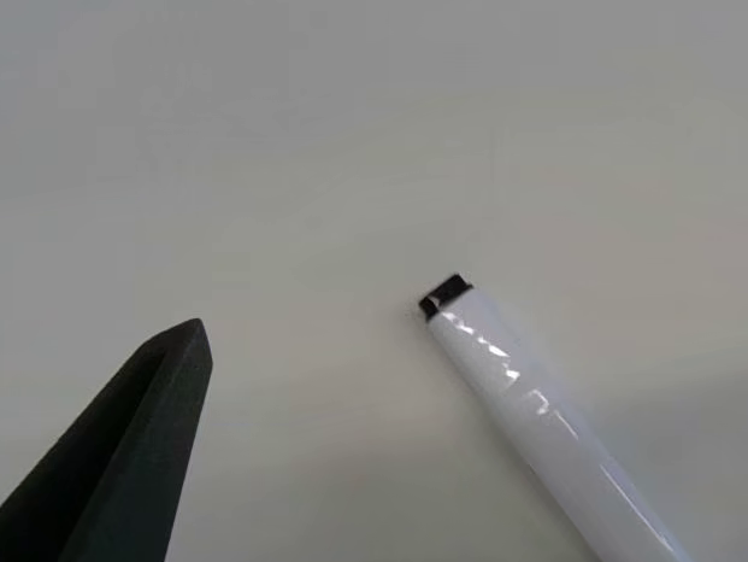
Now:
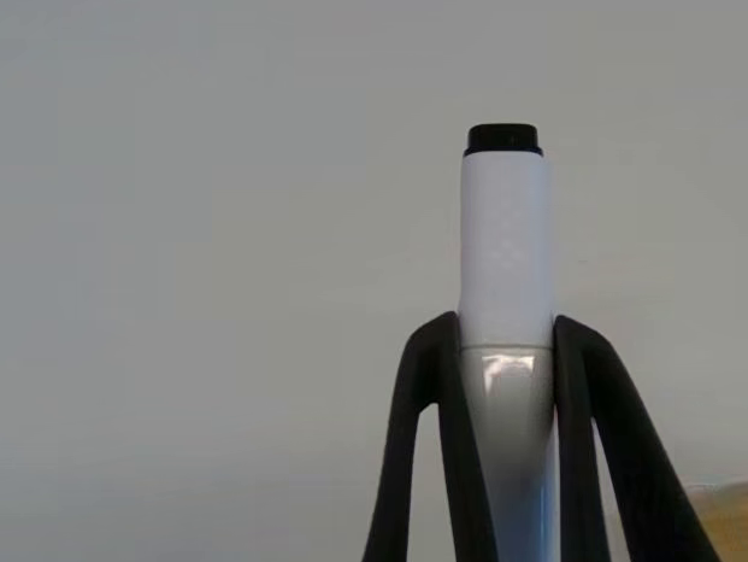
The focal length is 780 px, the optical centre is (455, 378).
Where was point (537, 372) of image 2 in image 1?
moved
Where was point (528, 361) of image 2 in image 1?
moved
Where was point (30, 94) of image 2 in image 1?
out of view
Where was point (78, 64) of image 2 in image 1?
out of view
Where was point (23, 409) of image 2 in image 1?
out of view
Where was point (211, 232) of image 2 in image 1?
out of view
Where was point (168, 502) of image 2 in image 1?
out of view
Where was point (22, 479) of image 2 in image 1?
out of view
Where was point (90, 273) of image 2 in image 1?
out of view
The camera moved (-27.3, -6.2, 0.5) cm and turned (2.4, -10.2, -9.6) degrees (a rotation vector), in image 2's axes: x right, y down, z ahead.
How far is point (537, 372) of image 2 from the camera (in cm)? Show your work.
In image 1: it moved, so can't triangulate
Depth ~ 11.7 cm
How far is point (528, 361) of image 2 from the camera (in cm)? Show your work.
In image 1: it moved, so can't triangulate
Depth ~ 11.7 cm
